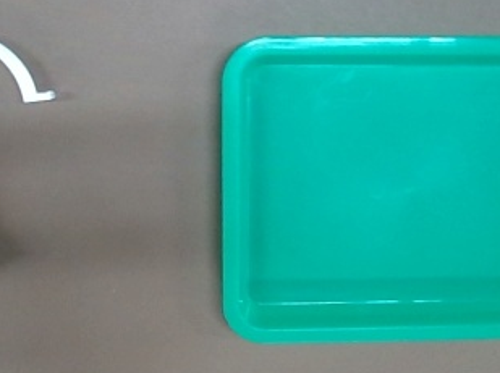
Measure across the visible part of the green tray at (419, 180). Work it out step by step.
True size ≈ 26.0 cm
Opposite edges: (423, 37), (423, 338)
Apparent size = 338 − 37 = 301 px
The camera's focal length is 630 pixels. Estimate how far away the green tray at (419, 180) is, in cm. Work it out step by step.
Depth = focal length × true size / apparent size = 630 × 26.0 / 301 = 54.4 cm
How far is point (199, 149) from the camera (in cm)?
53.9
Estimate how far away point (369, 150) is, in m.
0.541
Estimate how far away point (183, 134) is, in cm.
53.5
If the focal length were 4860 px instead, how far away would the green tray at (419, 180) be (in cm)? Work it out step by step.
Depth = focal length × true size / apparent size = 4860 × 26.0 / 301 = 419.8 cm
